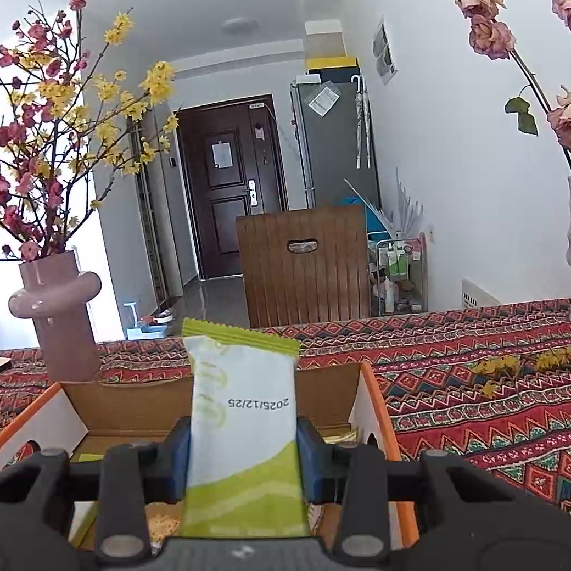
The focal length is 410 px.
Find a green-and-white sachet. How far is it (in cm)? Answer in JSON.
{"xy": [243, 427], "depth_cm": 11.6}
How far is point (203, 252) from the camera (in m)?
4.919
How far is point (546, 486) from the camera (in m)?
0.243
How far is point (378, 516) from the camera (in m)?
0.065
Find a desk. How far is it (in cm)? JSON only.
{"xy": [518, 427], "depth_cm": 32.5}
